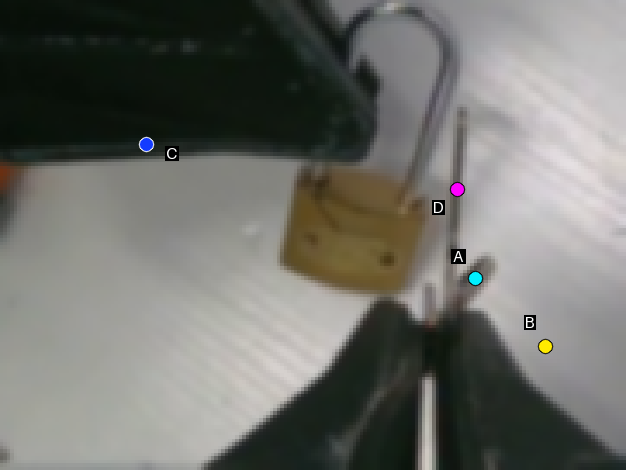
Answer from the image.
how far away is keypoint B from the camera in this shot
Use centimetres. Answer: 20.5
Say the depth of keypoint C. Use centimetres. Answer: 17.1
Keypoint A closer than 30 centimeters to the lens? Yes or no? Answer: yes
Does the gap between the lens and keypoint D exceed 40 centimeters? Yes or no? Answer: no
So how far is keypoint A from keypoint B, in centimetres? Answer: 2.3
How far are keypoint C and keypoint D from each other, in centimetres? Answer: 7.8
